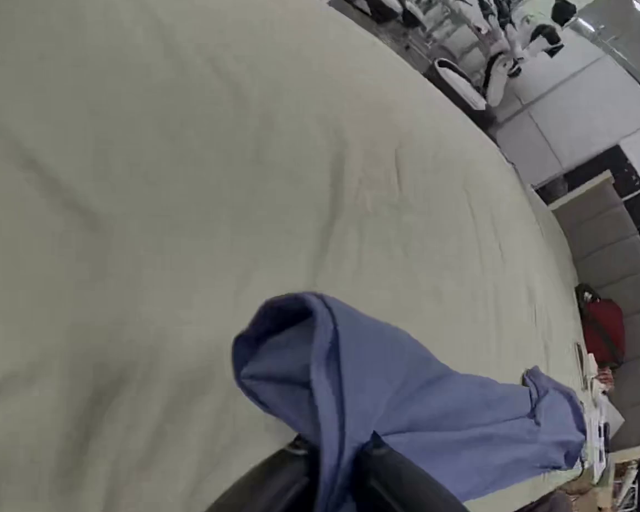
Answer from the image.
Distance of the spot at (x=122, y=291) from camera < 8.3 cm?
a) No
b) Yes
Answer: a
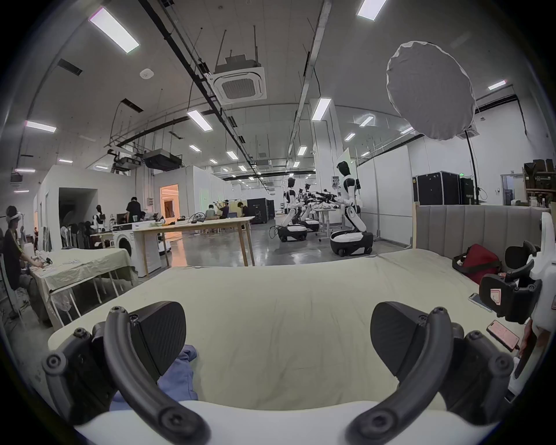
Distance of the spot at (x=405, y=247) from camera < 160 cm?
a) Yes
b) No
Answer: b
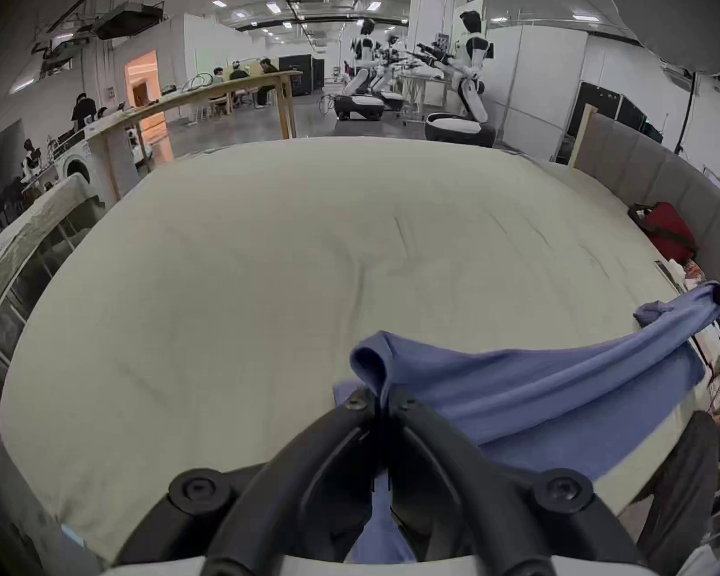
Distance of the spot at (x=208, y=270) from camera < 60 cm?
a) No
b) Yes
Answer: b
